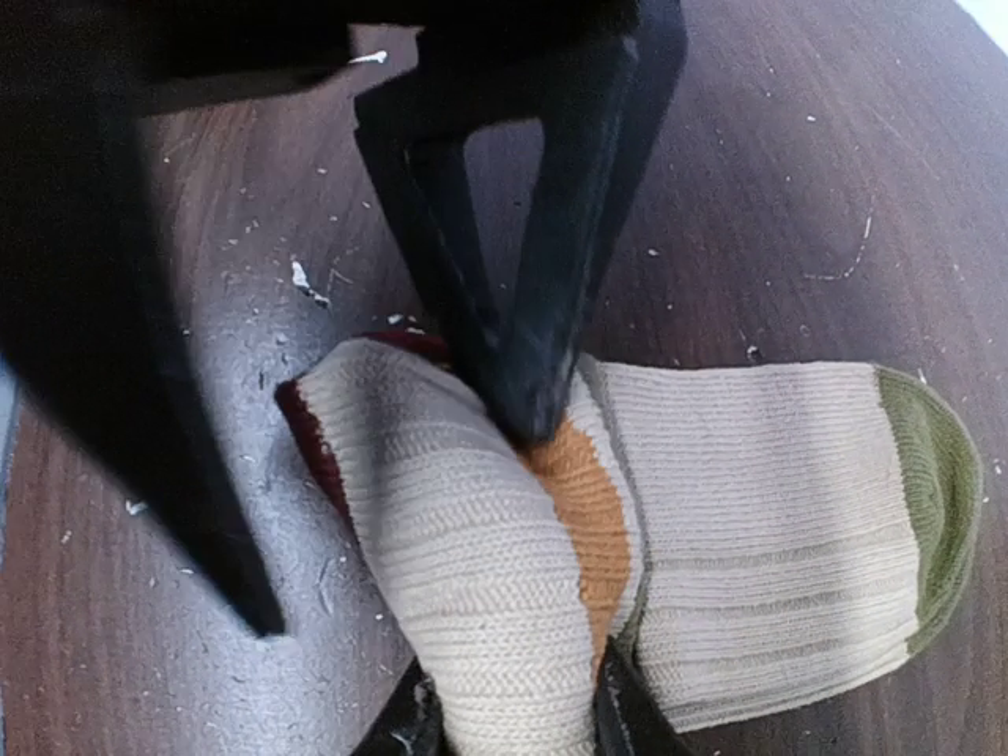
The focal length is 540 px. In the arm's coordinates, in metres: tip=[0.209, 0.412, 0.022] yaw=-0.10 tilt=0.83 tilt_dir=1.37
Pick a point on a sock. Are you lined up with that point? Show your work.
Sock: at (764, 526)
Spot straight below the gripper: (519, 662)
Gap right in the picture: about 0.062 m
Gap up in the picture: about 0.026 m
Picture right, in the arm's axes = (cos(yaw), sin(yaw)) = (cos(-0.10), sin(-0.10)) = (0.995, -0.100)
Picture up, in the arm's axes = (-sin(yaw), cos(yaw)) = (0.100, 0.995)
Move = gap right * picture right + gap up * picture up = 0.062 * (0.995, -0.100) + 0.026 * (0.100, 0.995) = (0.064, 0.020) m
Target = tip + move = (0.209, 0.412) + (0.064, 0.020) = (0.273, 0.432) m
Distance to move = sqrt(0.064^2 + 0.020^2) = 0.067 m
Lined up (within 0.02 m)? 0.067 >= 0.02, so no
